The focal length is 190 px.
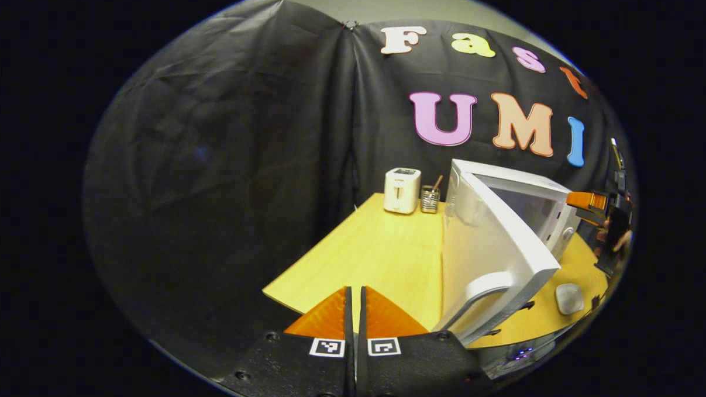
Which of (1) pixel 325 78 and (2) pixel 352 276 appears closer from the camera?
(2) pixel 352 276

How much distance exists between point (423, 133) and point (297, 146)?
1.857ft

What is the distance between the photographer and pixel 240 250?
456mm

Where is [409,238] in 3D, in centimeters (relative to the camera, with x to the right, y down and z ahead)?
(16.2, 12.9, 51.1)

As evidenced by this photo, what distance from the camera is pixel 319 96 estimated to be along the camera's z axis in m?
0.644

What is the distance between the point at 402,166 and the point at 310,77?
0.620 m

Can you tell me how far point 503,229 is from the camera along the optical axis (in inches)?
5.27

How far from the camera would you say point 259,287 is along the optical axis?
0.507 metres

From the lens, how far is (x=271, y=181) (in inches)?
21.19

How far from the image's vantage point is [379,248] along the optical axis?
0.463 meters

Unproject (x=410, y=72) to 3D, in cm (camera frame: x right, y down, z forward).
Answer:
(27.9, -71.0, 69.1)

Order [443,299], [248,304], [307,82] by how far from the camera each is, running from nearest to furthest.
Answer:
[443,299], [248,304], [307,82]

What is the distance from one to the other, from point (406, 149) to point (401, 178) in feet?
0.954

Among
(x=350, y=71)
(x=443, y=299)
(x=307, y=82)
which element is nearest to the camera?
(x=443, y=299)

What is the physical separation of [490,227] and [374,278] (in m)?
0.267

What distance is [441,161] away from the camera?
2.547 feet

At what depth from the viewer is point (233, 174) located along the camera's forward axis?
42.7 centimetres

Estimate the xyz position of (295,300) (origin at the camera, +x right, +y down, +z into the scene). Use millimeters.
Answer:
(-107, 211, 285)

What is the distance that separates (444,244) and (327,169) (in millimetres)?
593

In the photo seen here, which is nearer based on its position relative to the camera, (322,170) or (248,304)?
(248,304)

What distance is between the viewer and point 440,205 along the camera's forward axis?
747 mm

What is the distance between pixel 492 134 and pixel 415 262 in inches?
28.11

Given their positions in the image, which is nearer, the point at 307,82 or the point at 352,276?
the point at 352,276
